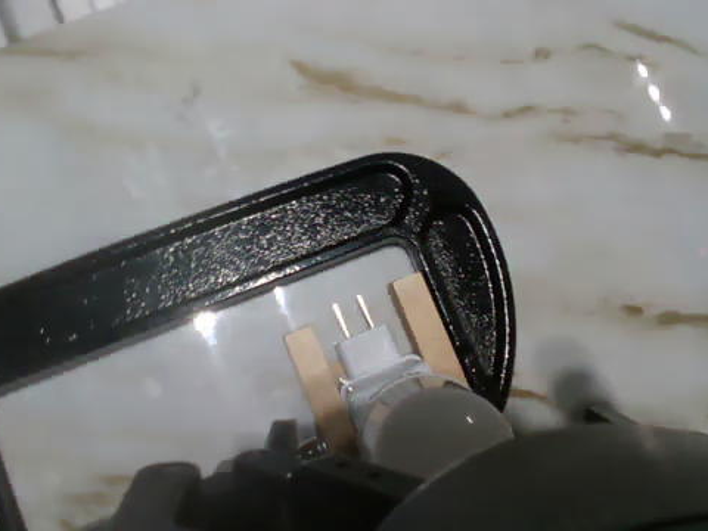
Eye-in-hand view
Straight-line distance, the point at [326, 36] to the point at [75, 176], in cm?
around 14.4 cm
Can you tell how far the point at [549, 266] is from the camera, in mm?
around 343 mm
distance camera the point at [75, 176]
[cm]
around 32.2 cm
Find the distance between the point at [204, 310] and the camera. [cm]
around 31.3 cm
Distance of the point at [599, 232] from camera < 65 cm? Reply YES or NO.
YES
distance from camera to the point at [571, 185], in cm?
around 34.8 cm
